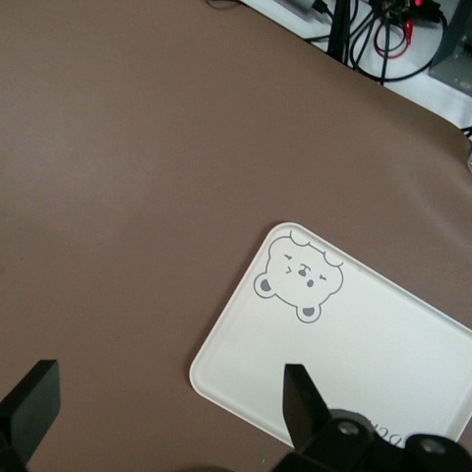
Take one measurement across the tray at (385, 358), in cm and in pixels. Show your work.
True size ~ 38.3 cm
Edge pixels: (230, 298), (460, 433)
Size in the image = sqrt((460 - 230)**2 + (433 - 298)**2) = 267 px
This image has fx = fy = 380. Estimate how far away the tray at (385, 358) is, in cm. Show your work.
Distance = focal length * true size / size in the image = 380 * 38.3 / 267 = 54.5 cm
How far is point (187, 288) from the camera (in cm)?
52.2
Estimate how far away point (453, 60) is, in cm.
51.3
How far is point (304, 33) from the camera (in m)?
0.540
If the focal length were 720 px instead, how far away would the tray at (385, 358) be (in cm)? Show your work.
Distance = focal length * true size / size in the image = 720 * 38.3 / 267 = 103.3 cm
